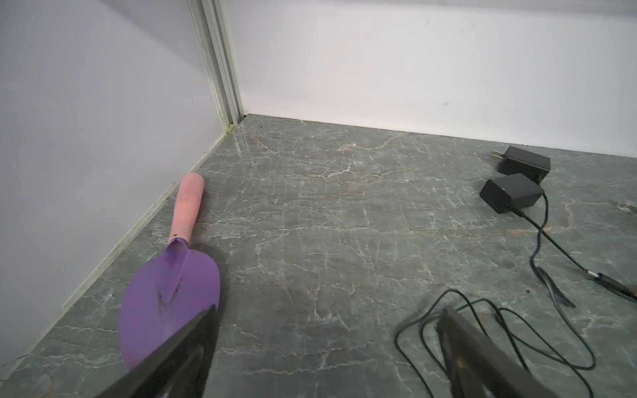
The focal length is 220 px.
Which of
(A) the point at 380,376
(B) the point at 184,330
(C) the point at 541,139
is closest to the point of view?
(B) the point at 184,330

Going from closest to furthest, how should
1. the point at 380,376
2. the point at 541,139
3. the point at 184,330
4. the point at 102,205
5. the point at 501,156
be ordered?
1. the point at 184,330
2. the point at 380,376
3. the point at 102,205
4. the point at 501,156
5. the point at 541,139

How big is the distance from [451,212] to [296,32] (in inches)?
13.56

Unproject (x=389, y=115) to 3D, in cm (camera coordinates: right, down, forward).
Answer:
(12.4, -13.7, 41.1)

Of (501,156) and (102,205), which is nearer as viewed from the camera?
(102,205)

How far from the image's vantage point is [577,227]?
0.841 ft

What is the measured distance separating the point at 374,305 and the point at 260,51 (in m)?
0.41

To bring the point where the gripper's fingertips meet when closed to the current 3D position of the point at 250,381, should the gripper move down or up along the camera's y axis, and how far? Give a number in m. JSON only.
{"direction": "down", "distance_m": 0.072}

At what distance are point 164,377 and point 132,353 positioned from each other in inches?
5.65

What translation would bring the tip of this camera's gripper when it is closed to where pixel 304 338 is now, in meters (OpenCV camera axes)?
(-0.014, 0.055, 0.083)

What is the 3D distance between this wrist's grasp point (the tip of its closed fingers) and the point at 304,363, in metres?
0.10

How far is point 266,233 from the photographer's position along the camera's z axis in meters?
0.25

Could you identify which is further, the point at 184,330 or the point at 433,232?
the point at 433,232

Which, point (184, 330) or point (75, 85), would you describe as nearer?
point (184, 330)

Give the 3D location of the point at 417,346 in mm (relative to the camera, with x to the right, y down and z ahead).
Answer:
(74, 110, 174)

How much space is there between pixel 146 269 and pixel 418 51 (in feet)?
1.42

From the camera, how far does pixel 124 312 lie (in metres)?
0.17

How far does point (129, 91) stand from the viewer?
0.858ft

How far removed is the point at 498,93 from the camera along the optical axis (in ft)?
1.19

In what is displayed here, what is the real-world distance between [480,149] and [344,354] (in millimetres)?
360

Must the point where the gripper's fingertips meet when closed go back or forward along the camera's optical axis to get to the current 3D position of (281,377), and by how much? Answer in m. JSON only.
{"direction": "forward", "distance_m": 0.066}

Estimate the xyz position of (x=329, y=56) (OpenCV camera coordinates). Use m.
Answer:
(0.013, -0.219, 0.376)

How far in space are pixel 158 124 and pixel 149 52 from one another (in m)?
0.08

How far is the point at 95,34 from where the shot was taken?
0.22 meters

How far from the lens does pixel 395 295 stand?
0.20 metres

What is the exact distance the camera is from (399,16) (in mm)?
330

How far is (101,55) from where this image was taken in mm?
229
